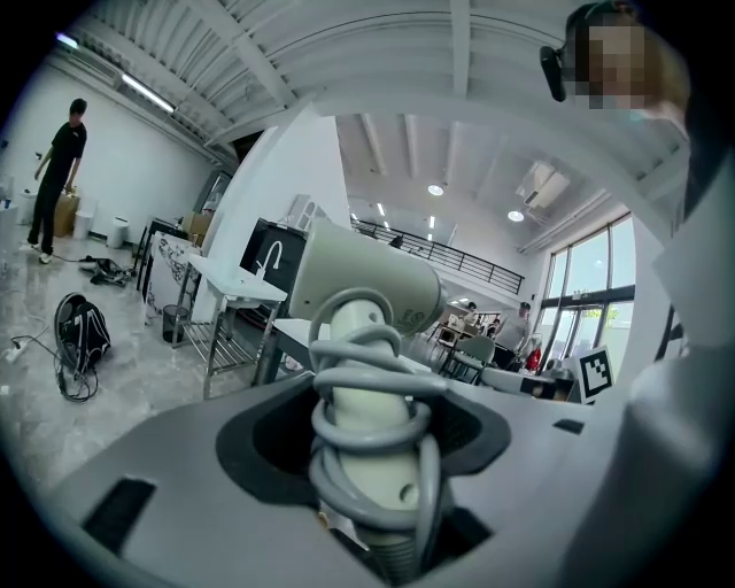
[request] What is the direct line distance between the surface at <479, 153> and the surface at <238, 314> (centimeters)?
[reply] 750.6 cm
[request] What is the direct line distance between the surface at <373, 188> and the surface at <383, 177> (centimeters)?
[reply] 70.0 cm
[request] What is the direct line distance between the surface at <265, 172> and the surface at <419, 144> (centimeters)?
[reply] 653.5 cm
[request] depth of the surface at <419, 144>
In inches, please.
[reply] 201.1 in
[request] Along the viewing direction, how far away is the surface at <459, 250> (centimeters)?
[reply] 638.3 cm
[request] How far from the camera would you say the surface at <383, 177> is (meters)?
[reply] 7.222 m
